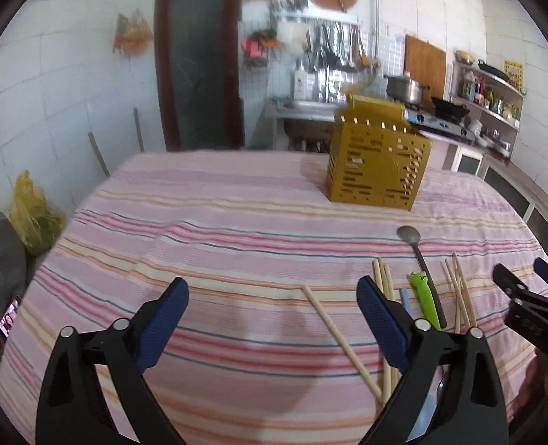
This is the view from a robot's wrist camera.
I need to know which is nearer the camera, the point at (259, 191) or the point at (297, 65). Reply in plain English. In the depth comparison of the point at (259, 191) and the point at (297, 65), the closer one is the point at (259, 191).
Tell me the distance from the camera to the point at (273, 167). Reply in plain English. Relative to the camera, the point at (273, 167) sits at a depth of 16.4 inches.
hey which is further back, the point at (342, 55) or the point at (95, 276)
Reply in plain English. Seen from the camera, of the point at (342, 55) and the point at (95, 276) the further one is the point at (342, 55).
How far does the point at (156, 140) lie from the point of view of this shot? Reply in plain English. From the lens, the point at (156, 140) is about 59.9 inches away.
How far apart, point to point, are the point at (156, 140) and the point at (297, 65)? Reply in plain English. A string stretched from the point at (156, 140) to the point at (297, 65) would measure 48.2 inches.
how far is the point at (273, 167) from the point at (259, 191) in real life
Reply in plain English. As the crow flies, the point at (259, 191) to the point at (273, 167) is 3.7 inches.
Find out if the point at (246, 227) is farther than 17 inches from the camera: no
